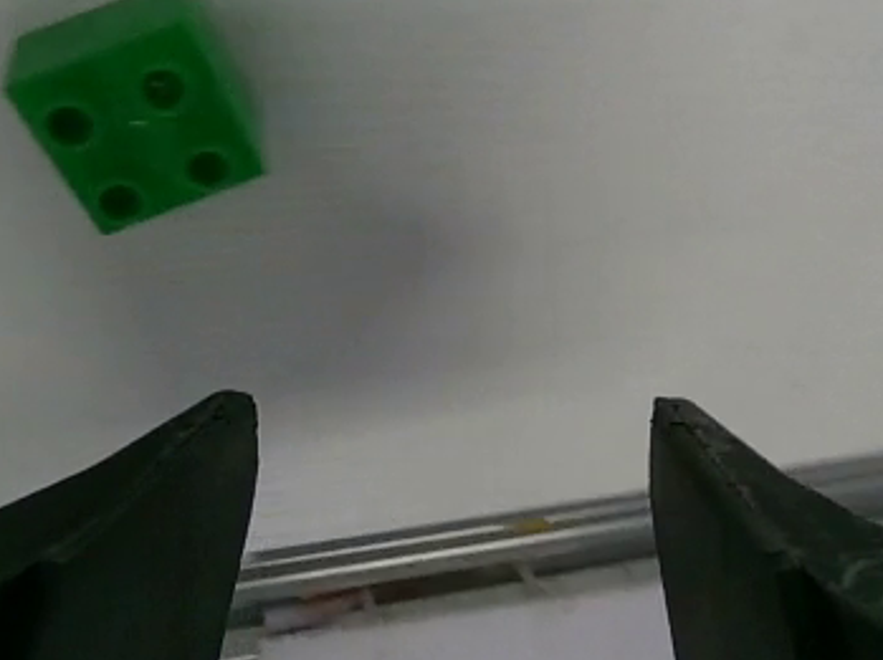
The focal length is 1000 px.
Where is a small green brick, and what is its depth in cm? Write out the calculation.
Pixel: (130, 92)
Endpoints: (97, 9), (172, 208)
Apparent size = sqrt((172 - 97)^2 + (208 - 9)^2) = 213 px
Actual size: about 3.4 cm
Depth = focal length * actual size / apparent size = 1000 * 3.4 / 213 = 16.0 cm
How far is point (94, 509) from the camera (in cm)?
9.7
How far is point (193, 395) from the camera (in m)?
0.227
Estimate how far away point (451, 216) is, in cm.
21.2
